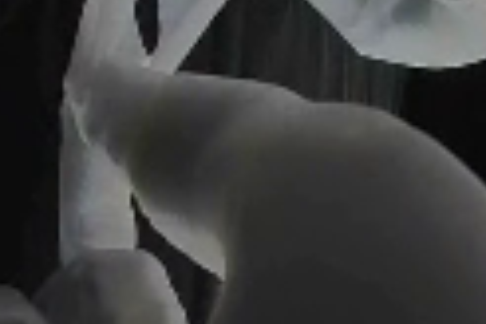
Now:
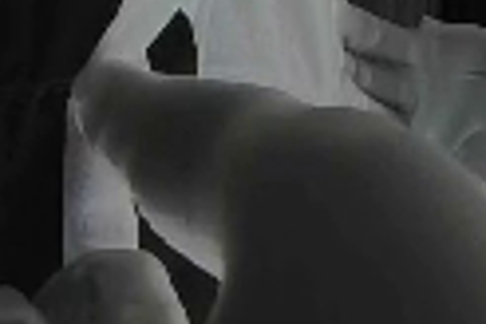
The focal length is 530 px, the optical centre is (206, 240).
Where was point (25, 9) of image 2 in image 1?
out of view
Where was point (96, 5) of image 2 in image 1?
out of view
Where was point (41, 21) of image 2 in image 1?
out of view
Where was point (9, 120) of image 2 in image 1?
out of view
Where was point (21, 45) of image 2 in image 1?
out of view
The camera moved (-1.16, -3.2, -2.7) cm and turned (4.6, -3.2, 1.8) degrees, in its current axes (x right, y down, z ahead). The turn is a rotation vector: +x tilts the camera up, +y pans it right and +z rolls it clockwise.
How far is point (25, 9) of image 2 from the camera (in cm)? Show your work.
In image 1: out of view, so can't triangulate
Depth by eye ≈ 49.1 cm
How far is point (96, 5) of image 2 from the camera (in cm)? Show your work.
In image 1: out of view, so can't triangulate
Depth by eye ≈ 57.2 cm
